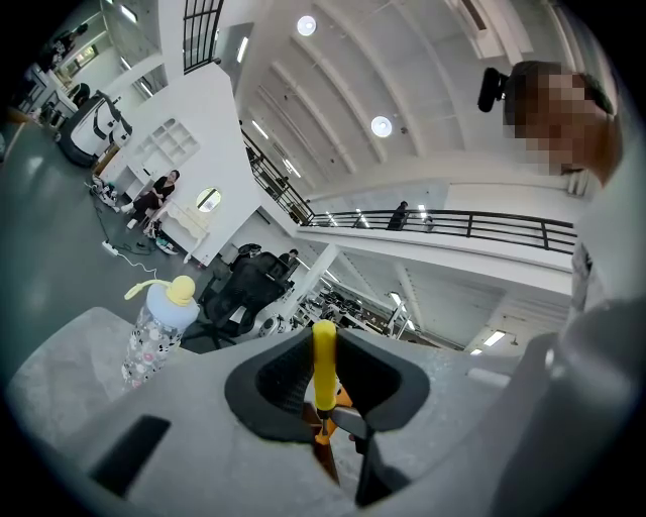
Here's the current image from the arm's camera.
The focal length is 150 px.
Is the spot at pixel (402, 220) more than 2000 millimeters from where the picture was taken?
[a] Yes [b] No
[a]

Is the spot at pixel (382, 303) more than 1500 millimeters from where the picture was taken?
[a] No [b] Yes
[b]

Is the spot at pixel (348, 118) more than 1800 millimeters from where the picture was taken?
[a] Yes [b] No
[a]

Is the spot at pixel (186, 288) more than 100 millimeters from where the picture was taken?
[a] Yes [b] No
[a]

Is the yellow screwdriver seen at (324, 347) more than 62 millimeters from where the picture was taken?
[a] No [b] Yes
[b]

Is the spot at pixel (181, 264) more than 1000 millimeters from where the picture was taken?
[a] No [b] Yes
[b]

